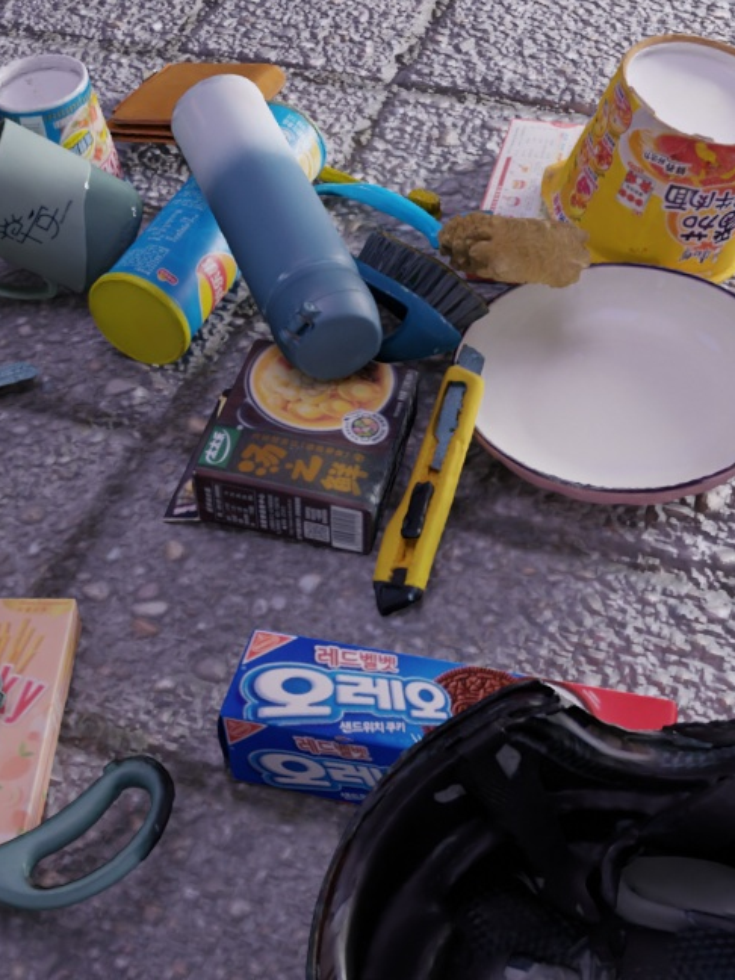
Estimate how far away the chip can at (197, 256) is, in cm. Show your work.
Edge pixels: (311, 121), (112, 345)
True size across the view ≈ 20.1 cm
Size in pixels = √((311 - 112)² + (345 - 121)²) = 300 px
Focal length ≈ 1390 px
Depth = focal length × true size / size in pixels = 1390 × 20.1 / 300 = 93.1 cm
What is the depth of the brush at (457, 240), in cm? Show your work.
Edge pixels: (316, 190), (587, 244)
True size across the view ≈ 17.8 cm
Size in pixels = √((587 - 316)² + (244 - 190)²) = 276 px
Depth = focal length × true size / size in pixels = 1390 × 17.8 / 276 = 89.6 cm
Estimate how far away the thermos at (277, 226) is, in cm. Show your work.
Edge pixels: (203, 79), (352, 373)
True size across the view ≈ 19.9 cm
Size in pixels = √((352 - 203)² + (373 - 79)²) = 330 px
Depth = focal length × true size / size in pixels = 1390 × 19.9 / 330 = 83.8 cm
